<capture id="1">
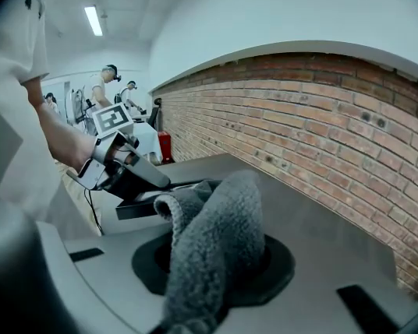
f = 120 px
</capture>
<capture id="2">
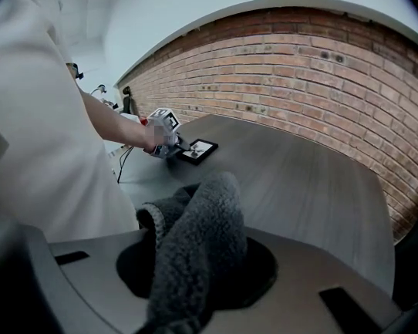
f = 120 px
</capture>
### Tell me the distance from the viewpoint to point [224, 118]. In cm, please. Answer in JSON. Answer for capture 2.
{"estimate_cm": 83.7}

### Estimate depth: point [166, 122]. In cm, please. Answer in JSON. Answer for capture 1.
{"estimate_cm": 221.3}

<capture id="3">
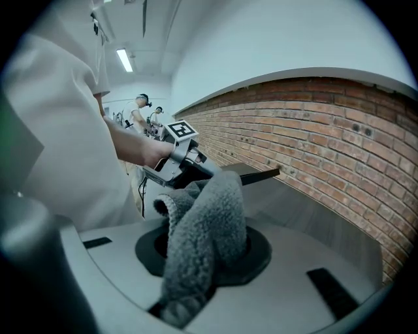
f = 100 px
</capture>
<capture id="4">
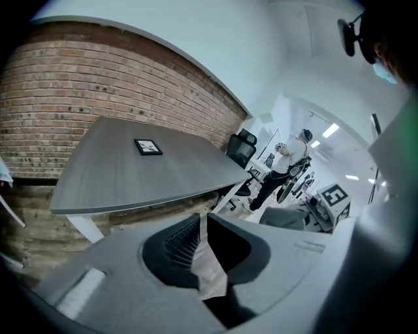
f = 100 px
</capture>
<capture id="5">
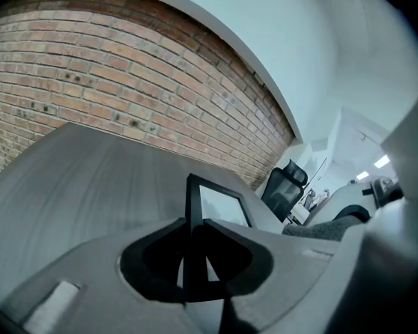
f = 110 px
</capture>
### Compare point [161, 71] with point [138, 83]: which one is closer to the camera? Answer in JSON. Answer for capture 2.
{"estimate": "point [161, 71]"}

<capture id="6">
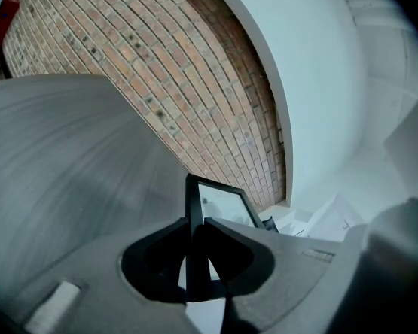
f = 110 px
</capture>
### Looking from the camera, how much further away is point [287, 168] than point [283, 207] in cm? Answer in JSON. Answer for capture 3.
{"estimate_cm": 17.1}

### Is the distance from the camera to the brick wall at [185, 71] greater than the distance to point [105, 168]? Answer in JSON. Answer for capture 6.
{"estimate": true}

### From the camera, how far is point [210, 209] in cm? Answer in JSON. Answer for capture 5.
{"estimate_cm": 14.4}

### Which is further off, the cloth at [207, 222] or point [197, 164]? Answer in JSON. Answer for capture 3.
{"estimate": "point [197, 164]"}

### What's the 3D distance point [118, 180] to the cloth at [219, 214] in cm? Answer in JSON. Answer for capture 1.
{"estimate_cm": 22.2}

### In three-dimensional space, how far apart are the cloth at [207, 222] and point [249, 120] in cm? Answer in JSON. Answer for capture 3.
{"estimate_cm": 91.6}

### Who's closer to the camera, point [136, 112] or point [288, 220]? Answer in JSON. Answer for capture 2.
{"estimate": "point [288, 220]"}

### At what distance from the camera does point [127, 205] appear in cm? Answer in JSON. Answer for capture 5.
{"estimate_cm": 23.8}

